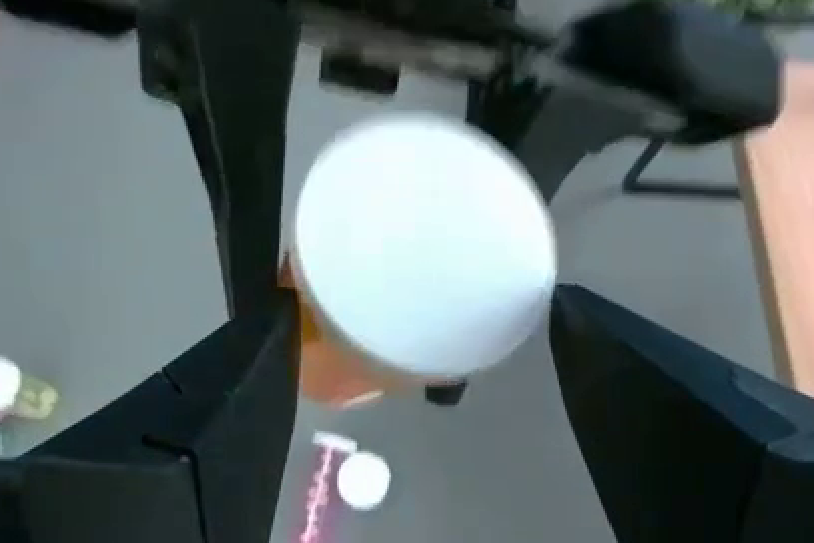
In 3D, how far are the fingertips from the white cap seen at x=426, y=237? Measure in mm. 15 millimeters in a straight line.
